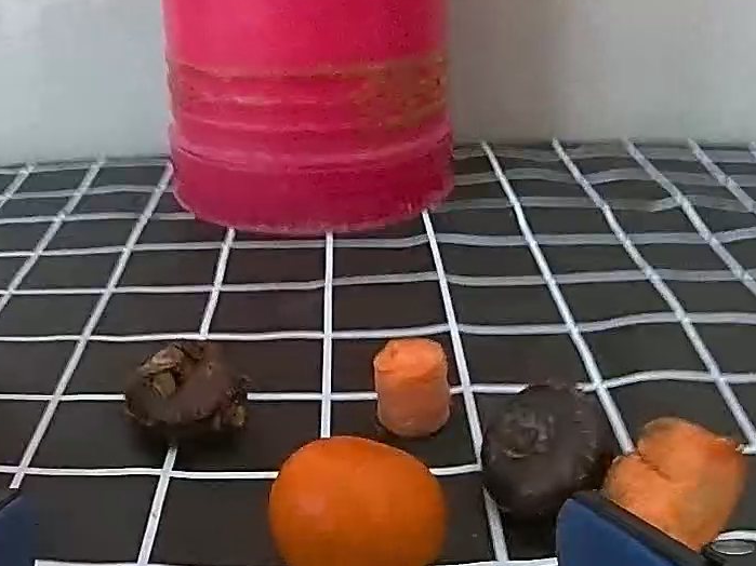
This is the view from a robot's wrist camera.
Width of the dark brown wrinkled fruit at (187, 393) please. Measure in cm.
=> The estimated width of the dark brown wrinkled fruit at (187, 393) is 3.7 cm.
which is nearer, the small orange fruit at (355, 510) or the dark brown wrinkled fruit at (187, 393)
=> Of the small orange fruit at (355, 510) and the dark brown wrinkled fruit at (187, 393), the lower depth value goes to the small orange fruit.
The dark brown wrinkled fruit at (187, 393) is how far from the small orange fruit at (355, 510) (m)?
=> The dark brown wrinkled fruit at (187, 393) lies at a distance from the small orange fruit at (355, 510) of about 0.081 m.
